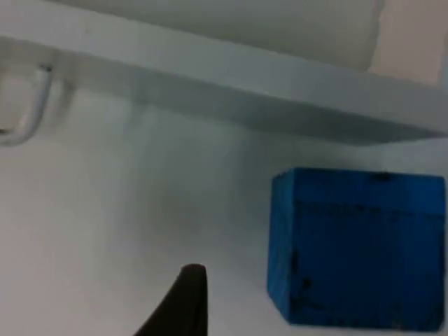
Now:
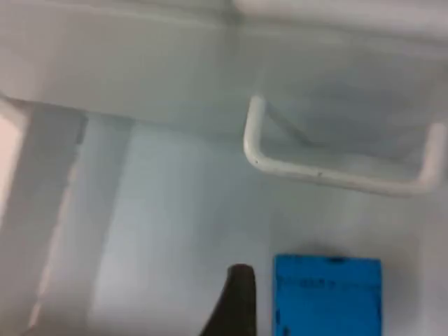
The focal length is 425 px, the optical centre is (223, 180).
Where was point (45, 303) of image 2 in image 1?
out of view
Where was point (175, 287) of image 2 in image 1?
out of view
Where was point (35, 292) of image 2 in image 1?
out of view
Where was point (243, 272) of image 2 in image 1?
on the gripper
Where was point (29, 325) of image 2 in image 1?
out of view
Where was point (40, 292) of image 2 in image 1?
out of view
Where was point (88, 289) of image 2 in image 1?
out of view
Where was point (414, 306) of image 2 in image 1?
out of view
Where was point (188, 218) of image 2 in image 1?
out of view
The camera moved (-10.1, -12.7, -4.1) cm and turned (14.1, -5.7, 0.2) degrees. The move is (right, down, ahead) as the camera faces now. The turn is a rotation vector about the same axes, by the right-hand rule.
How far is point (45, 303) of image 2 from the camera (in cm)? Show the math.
In image 1: out of view, so can't triangulate
Depth ≈ 27.1 cm
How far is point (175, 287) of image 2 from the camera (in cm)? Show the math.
In image 1: out of view, so can't triangulate
Depth ≈ 26.6 cm
